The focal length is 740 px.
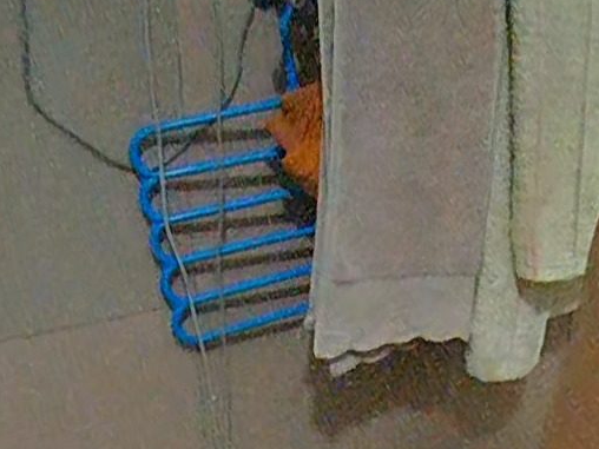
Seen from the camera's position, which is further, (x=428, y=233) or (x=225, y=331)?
(x=225, y=331)

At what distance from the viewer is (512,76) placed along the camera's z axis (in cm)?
63.1

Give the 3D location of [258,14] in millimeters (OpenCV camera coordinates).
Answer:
(-35, -180, 629)

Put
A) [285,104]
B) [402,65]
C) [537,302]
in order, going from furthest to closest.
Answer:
[537,302] → [285,104] → [402,65]

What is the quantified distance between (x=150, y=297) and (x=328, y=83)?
267 mm

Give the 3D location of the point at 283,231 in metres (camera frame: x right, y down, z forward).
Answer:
(-0.015, 0.007, 0.719)

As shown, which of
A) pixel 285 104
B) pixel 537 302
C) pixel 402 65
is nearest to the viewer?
pixel 402 65

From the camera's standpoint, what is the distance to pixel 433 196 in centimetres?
64.1

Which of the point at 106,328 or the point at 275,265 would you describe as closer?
the point at 106,328

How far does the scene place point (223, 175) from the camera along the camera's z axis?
25.92 inches

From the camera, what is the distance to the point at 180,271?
2.231 feet

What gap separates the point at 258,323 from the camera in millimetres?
748

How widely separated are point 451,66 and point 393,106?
0.064 m

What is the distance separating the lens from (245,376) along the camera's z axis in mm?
748

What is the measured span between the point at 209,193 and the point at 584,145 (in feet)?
1.135

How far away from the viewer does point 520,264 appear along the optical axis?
67.7cm

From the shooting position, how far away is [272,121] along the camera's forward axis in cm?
64.4

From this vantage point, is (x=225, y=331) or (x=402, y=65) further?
(x=225, y=331)

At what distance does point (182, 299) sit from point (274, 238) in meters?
0.105

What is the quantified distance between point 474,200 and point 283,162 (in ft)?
0.580

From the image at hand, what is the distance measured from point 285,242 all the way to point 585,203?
0.946 feet

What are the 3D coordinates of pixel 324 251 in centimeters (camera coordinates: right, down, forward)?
(2.1, 2.2, 60.5)

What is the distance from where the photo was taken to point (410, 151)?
61.4 cm
